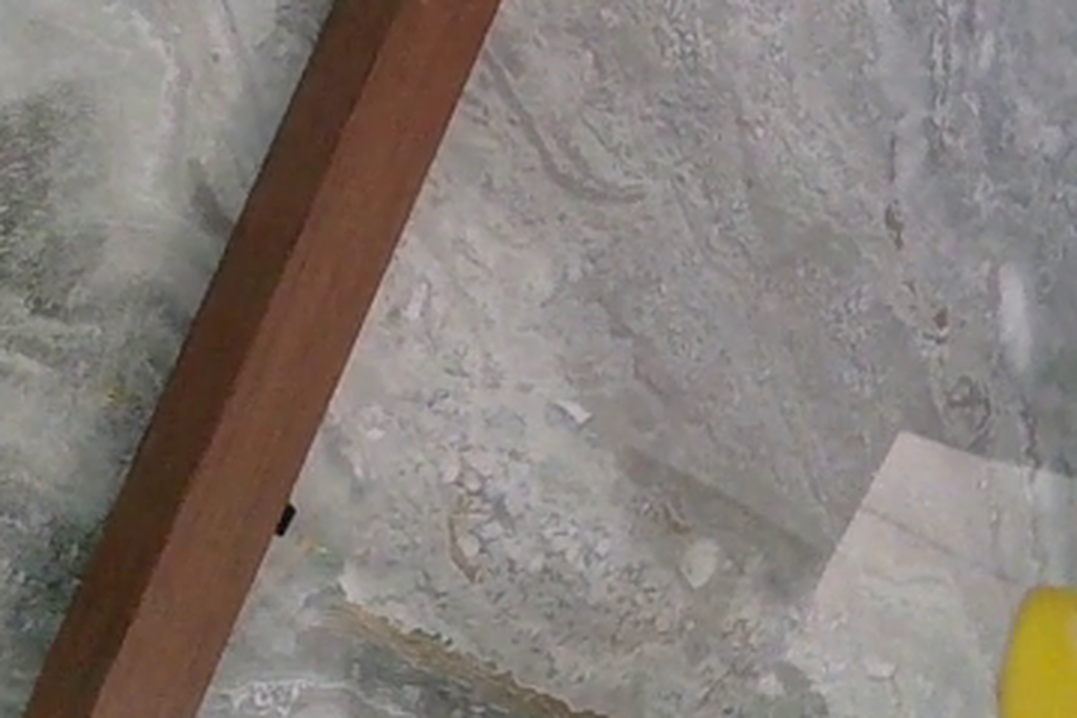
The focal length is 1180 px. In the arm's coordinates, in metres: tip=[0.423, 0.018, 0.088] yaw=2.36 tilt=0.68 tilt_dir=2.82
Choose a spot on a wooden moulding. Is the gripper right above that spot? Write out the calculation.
Wooden moulding: at (142, 638)
Going straight down, the gripper lands at: (96, 412)
Error right in the image ≈ -0.001 m
Error up in the image ≈ -0.025 m
Image right, in the arm's axes = (cos(yaw), sin(yaw)) = (cos(2.36), sin(2.36)) = (-0.710, 0.704)
Image up, in the arm's axes = (-sin(yaw), cos(yaw)) = (-0.704, -0.710)
Move = error right * image right + error up * image up = -0.001 * (-0.710, 0.704) + (-0.025) * (-0.704, -0.710) = (0.018, 0.017) m
Goal = tip + move = (0.423, 0.018) + (0.018, 0.017) = (0.441, 0.035) m
Distance to move = sqrt(0.018^2 + 0.017^2) = 0.025 m
Lined up (within 0.02 m)? 0.025 >= 0.02, so no
